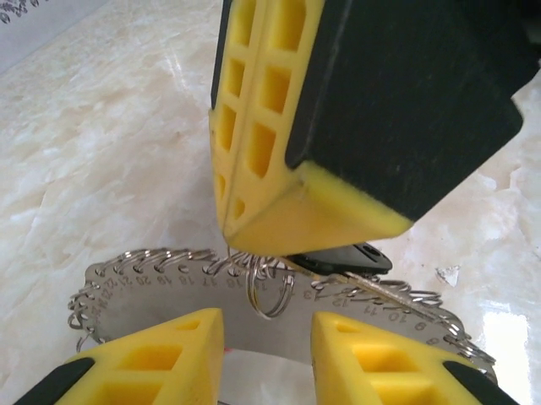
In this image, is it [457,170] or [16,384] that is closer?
[457,170]

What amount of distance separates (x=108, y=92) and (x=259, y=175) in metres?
0.415

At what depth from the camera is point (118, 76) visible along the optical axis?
43.1cm

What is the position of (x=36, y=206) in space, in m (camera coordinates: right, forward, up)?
(-0.209, 0.301, -0.001)

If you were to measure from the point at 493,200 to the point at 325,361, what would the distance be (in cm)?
23.1

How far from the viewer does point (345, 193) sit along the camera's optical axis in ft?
0.191

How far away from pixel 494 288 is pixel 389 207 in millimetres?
190

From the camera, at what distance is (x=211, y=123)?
9.0 cm

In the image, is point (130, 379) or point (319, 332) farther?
point (319, 332)

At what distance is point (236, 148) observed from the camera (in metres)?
0.075

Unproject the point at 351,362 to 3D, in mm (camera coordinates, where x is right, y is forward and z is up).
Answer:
(17, 64, -30)

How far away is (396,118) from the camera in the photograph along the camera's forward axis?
55 mm

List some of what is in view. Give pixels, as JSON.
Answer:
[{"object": "keyring", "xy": [161, 291]}, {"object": "black key", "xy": [347, 257]}]

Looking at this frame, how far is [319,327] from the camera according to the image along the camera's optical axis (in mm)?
83

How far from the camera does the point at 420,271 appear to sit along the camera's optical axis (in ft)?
0.714

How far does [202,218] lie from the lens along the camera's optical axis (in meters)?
0.269

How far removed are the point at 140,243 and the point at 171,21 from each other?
41.4 centimetres

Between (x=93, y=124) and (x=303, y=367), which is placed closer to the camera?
(x=303, y=367)
